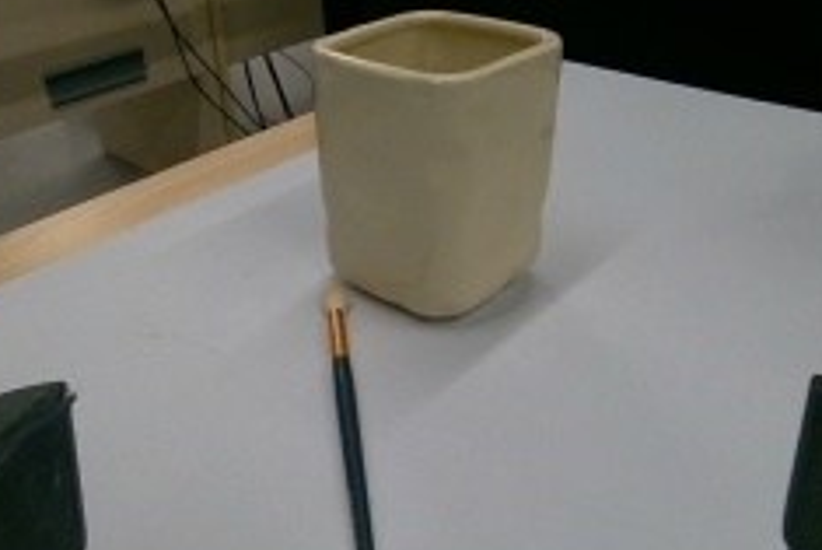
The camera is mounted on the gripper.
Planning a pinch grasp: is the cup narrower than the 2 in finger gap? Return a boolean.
False
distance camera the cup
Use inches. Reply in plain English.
Looks like 10.4 in.
